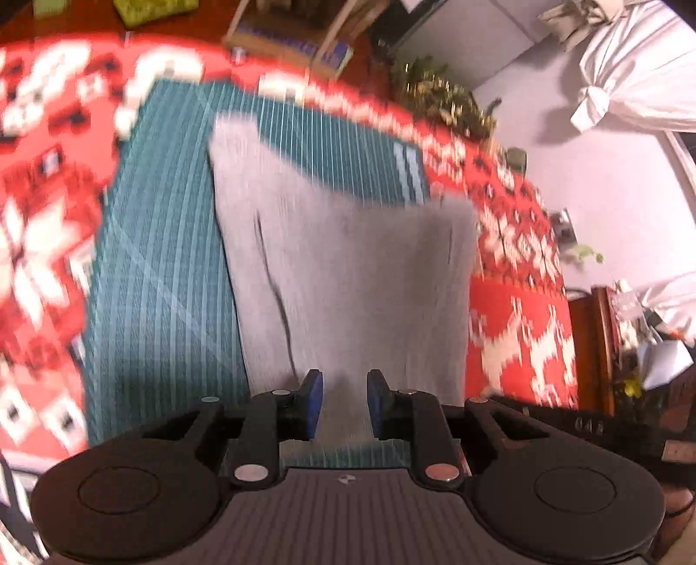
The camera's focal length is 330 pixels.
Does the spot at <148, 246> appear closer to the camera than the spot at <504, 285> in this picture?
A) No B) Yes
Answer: B
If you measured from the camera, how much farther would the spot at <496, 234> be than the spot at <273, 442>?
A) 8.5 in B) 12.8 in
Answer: B
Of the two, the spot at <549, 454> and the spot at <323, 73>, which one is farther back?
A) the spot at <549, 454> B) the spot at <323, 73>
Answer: B
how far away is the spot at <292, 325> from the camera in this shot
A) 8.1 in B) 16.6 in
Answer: A
